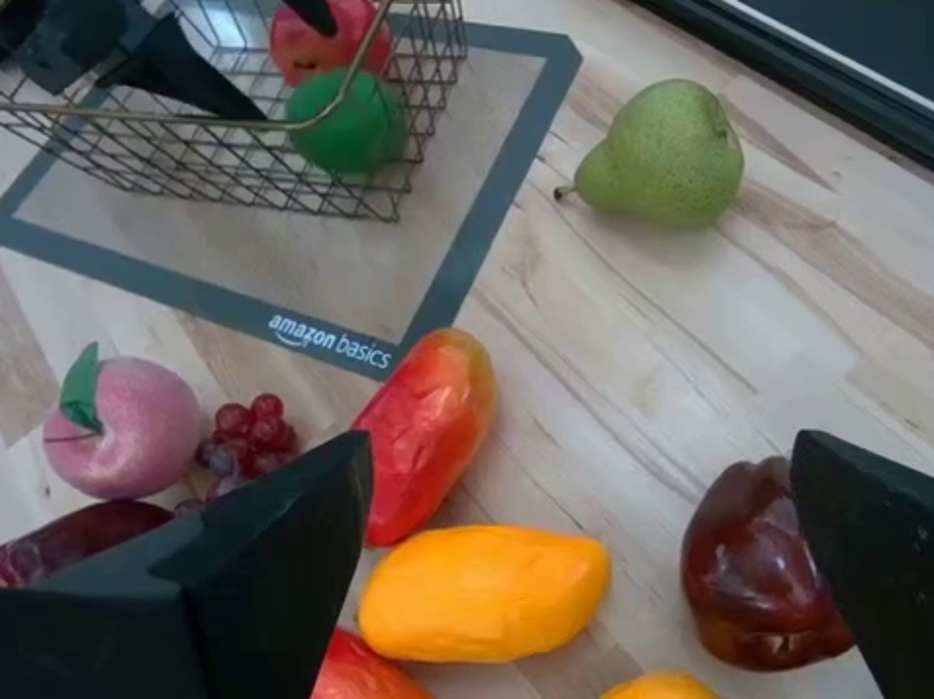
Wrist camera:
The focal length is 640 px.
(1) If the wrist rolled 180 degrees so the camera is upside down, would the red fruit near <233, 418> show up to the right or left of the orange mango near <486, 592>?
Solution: right
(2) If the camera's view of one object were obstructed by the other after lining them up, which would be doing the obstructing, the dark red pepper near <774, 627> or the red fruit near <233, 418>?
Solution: the dark red pepper
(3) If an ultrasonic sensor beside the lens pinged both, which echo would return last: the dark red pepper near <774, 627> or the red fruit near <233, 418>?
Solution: the red fruit
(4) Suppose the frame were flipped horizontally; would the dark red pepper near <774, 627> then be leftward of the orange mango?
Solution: yes
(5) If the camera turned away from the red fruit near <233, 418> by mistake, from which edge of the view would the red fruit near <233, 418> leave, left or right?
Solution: left
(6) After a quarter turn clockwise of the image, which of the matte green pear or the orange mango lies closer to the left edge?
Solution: the orange mango
